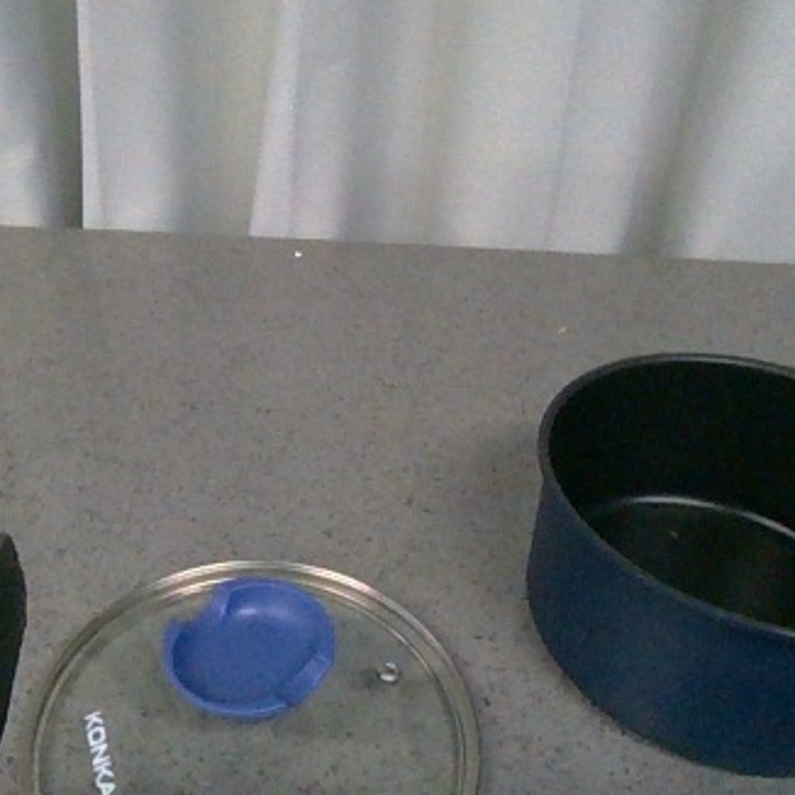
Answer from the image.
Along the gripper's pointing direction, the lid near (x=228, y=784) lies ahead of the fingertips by 14.5 cm.
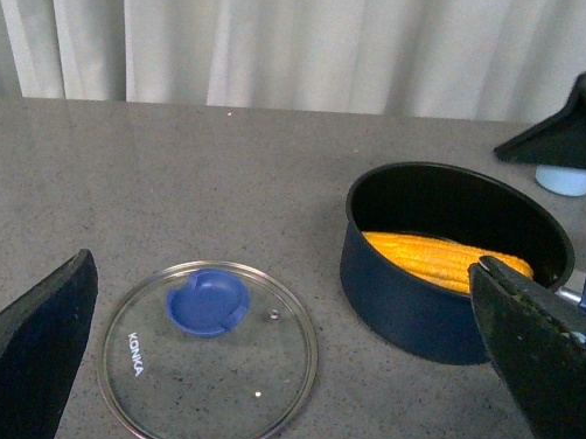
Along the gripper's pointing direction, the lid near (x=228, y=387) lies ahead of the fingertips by 13.2 cm.
